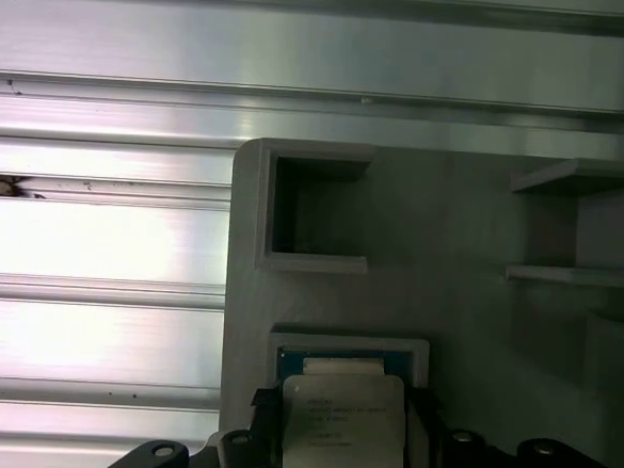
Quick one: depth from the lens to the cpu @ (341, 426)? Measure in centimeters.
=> approximately 14.0 cm
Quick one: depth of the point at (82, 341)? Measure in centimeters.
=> approximately 16.6 cm
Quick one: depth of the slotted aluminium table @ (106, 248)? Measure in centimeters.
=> approximately 16.6 cm
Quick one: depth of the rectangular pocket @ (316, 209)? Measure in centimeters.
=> approximately 16.1 cm
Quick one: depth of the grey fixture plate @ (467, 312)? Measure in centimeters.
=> approximately 16.2 cm
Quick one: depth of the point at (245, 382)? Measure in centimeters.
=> approximately 15.9 cm
